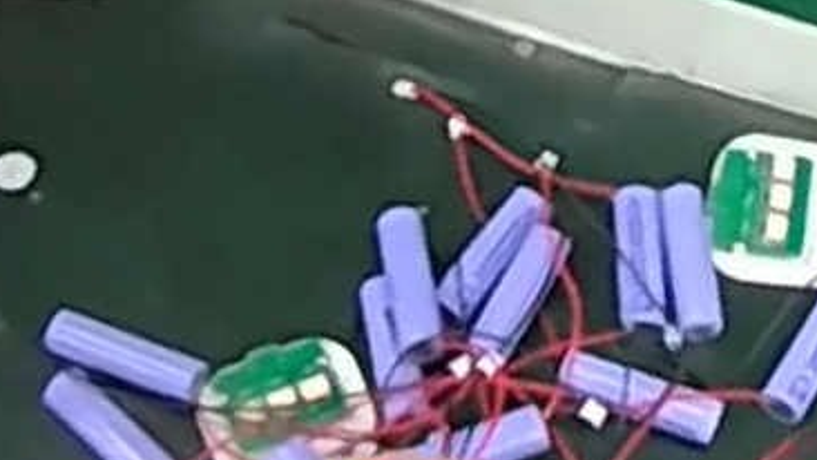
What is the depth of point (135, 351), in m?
0.541
